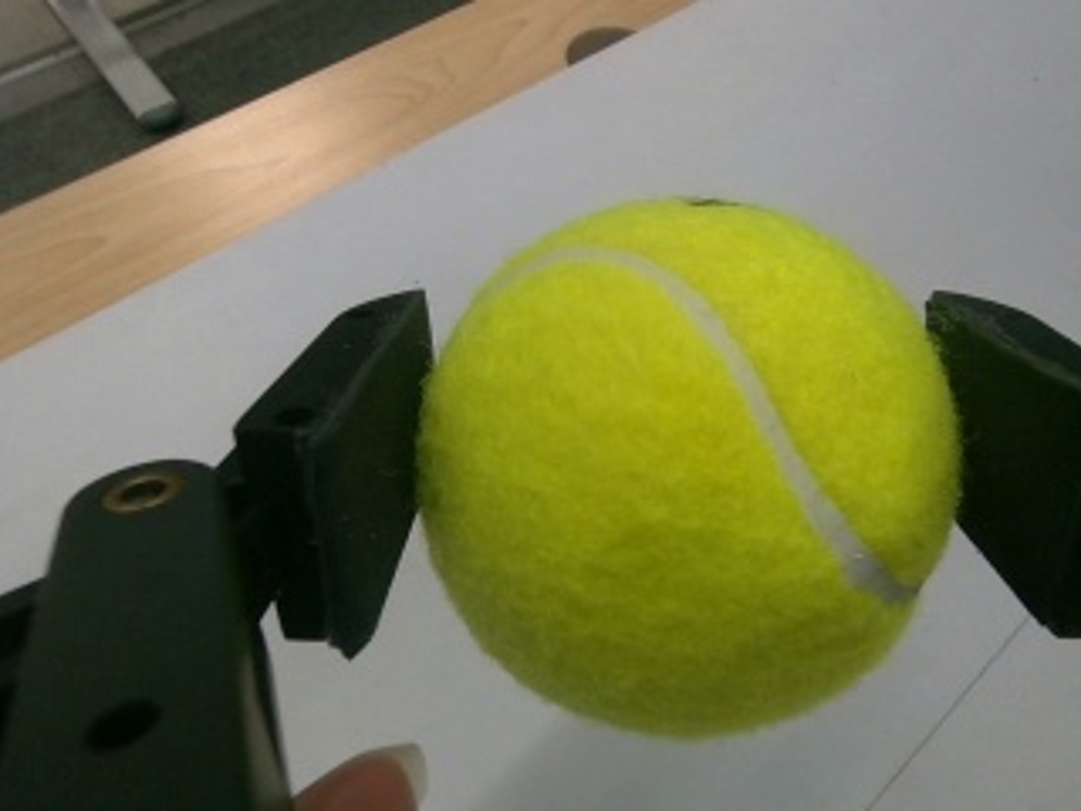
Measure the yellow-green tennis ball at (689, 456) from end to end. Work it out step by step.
Physical size ≈ 6.6 cm
Edge pixels: (565, 706), (804, 228)
Size in the image = √((804 − 565)² + (706 − 228)²) = 534 px
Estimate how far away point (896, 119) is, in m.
0.345
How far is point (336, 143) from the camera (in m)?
0.354
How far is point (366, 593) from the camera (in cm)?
8.5
